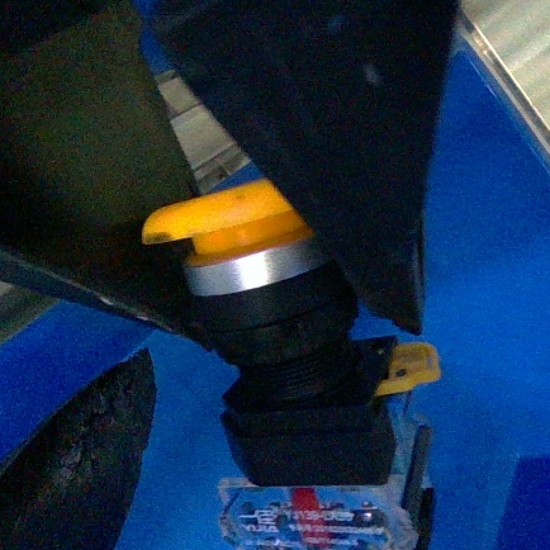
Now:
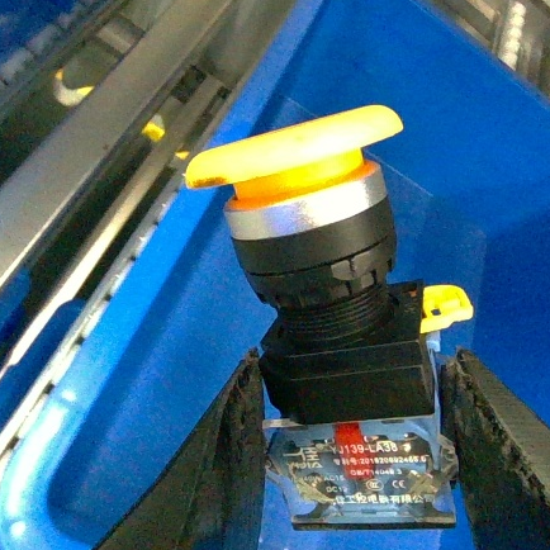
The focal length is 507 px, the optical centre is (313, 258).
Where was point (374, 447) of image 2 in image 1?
moved
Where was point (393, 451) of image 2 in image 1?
moved
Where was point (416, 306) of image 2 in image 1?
on the gripper
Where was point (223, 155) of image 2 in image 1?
moved
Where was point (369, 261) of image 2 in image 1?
moved
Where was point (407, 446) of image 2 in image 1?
moved
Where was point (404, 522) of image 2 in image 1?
moved
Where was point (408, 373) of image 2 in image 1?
on the gripper
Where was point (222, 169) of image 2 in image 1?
moved
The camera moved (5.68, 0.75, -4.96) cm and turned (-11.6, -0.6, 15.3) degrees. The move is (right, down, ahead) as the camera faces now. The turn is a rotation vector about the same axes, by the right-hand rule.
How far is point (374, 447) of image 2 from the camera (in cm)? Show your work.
Match in image 1: it moved, so can't triangulate
Estimated depth ≈ 8.8 cm
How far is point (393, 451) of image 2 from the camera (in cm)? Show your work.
Match in image 1: it moved, so can't triangulate
Estimated depth ≈ 8.7 cm
